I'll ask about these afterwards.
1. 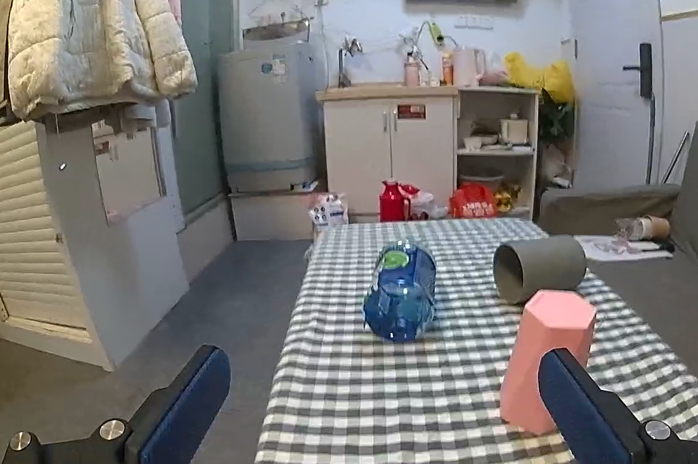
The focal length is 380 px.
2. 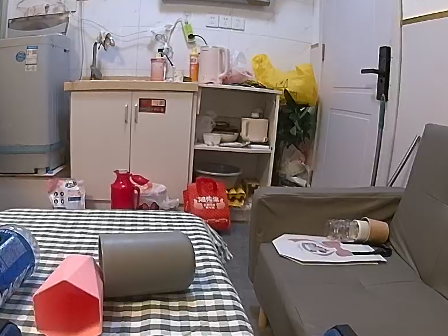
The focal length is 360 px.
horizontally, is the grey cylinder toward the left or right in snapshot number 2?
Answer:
left
